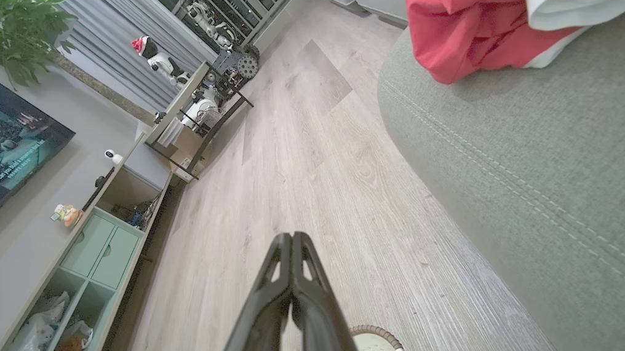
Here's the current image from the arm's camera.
Input: quick check: pixel (105, 7) or pixel (331, 230) closer to cam?
Output: Pixel (331, 230)
Input: Camera distance of pixel (337, 143)? A rough figure will do.
Output: 1.1 meters
Input: Pixel (159, 11) — depth? A rough figure will do.
Output: 3.3 meters
Input: I want the depth gap: how far behind pixel (171, 309) is pixel (251, 21)? A rough figure will do.
Output: 2.3 meters
Input: distance camera pixel (303, 189)
A rough figure will do.
Output: 1.1 meters
